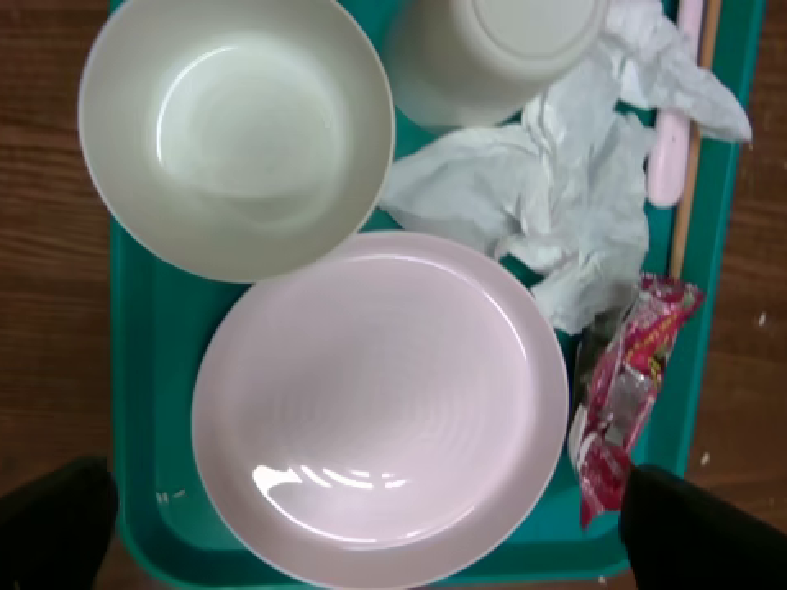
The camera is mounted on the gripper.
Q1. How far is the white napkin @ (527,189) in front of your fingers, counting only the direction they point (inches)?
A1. Approximately 7.1 in.

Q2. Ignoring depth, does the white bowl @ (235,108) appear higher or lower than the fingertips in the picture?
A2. In the picture, the white bowl @ (235,108) appears higher than the fingertips.

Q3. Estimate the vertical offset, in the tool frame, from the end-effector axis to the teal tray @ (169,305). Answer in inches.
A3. The up/down move of the end effector in its own frame that lines it up with the teal tray @ (169,305) is 1.8 in down.

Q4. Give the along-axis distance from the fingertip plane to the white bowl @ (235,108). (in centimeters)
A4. Around 18.4 cm to go.

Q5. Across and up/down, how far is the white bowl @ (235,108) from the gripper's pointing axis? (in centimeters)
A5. It's 6.1 cm to the left and 4.2 cm up in the gripper's frame.

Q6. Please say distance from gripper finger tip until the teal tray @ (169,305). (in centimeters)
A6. 19.1 cm away.

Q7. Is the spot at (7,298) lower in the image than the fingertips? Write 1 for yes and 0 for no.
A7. 0.

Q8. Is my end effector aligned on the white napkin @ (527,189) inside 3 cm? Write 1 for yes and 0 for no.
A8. 0

